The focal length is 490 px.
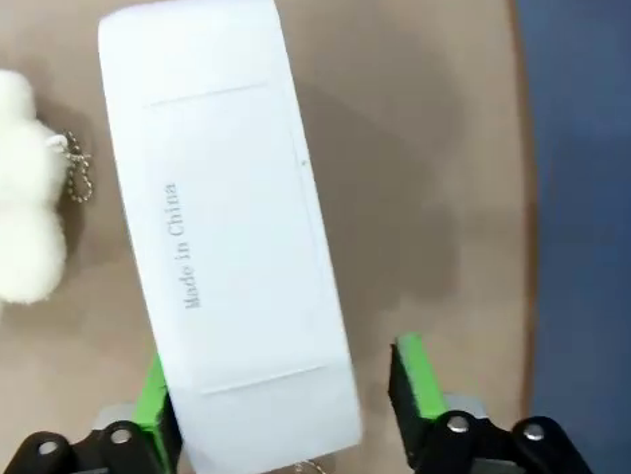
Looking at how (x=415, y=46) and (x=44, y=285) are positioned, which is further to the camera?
(x=415, y=46)

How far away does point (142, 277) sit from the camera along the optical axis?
115 millimetres

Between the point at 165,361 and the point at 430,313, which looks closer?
the point at 165,361

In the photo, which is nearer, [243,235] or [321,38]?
[243,235]

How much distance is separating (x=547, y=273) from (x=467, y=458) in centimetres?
11.8

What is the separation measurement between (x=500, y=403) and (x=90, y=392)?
0.181 m

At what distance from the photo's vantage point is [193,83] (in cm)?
11.5

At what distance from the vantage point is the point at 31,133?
5.85 inches

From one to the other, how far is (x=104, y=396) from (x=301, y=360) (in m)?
0.111

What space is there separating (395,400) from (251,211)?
6.9cm

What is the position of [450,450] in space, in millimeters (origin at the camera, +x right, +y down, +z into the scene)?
(29, 45, 95)

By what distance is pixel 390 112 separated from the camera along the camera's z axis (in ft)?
0.630

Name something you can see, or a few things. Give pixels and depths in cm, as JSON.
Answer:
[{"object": "digital clock", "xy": [227, 212], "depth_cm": 11.8}, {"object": "bench", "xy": [427, 105], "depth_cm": 19.4}]

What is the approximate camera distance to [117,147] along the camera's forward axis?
0.112 m

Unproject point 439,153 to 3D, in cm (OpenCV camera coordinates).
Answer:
(5.2, -3.4, 19.5)

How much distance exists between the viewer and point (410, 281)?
7.73 inches

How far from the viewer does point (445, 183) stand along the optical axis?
0.644 feet

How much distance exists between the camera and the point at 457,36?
0.194 meters
